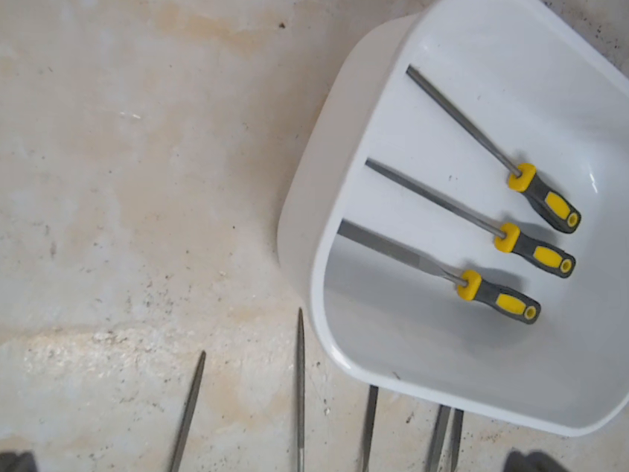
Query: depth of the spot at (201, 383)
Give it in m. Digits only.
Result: 0.261
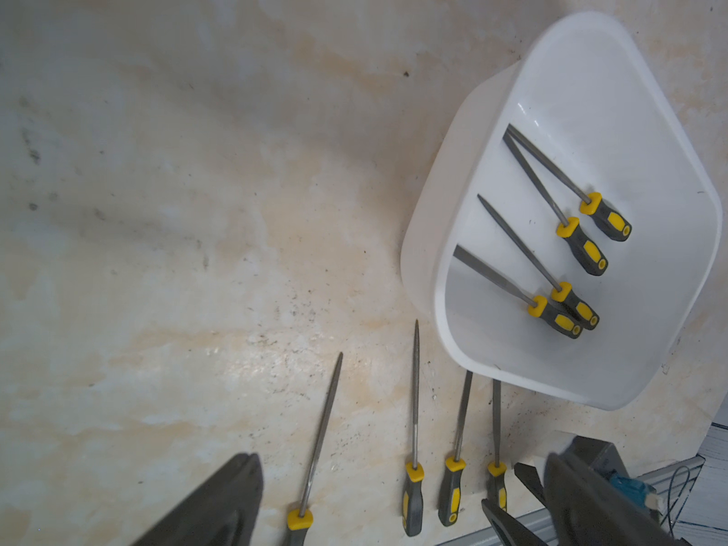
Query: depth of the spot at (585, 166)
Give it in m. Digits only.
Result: 0.219
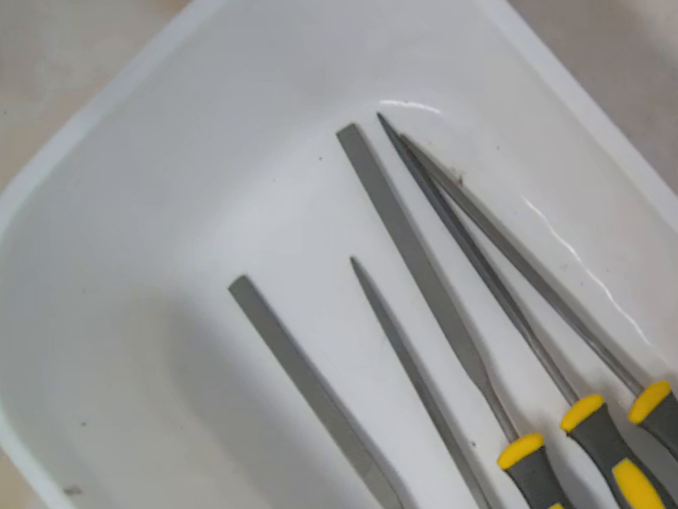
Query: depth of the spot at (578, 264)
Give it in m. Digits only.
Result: 0.216
